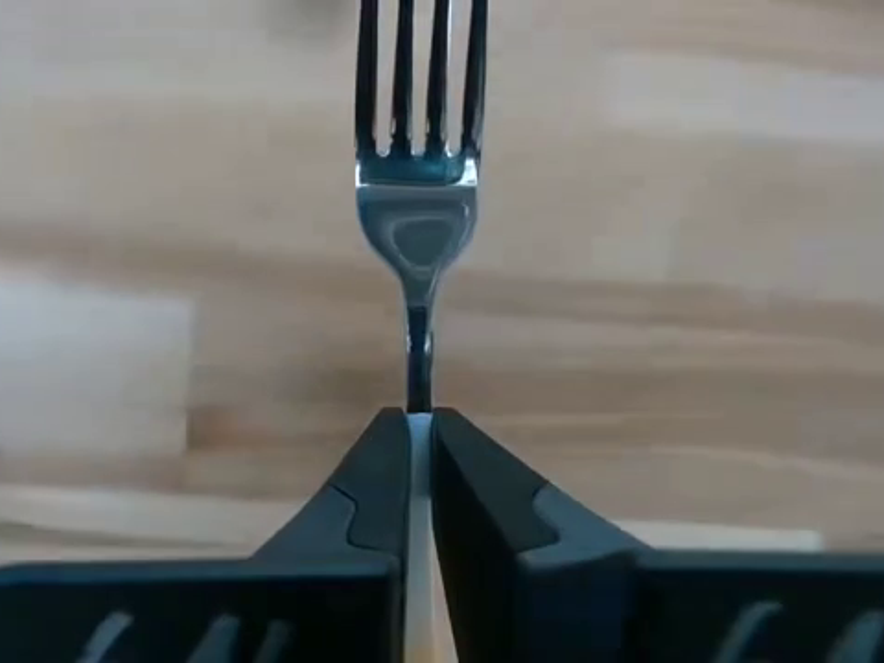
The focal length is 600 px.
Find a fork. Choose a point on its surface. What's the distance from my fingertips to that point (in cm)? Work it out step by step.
Where the fingertips would meet: at (422, 435), depth: about 10.9 cm
Fork: at (415, 183), depth: about 10.2 cm
Ahead = object depth - fingertip depth = 10.2 - 10.9 = -0.7 cm
Right of the fingertips: about -0.2 cm
Down from the fingertips: about -4.4 cm
Straight-line distance = sqrt(ahead^2 + right^2 + down^2) = sqrt((-0.7)^2 + (-0.2)^2 + (-4.4)^2) = 4.5 cm
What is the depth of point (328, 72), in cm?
13.3
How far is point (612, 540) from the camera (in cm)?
6.2
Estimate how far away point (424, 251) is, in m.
0.10
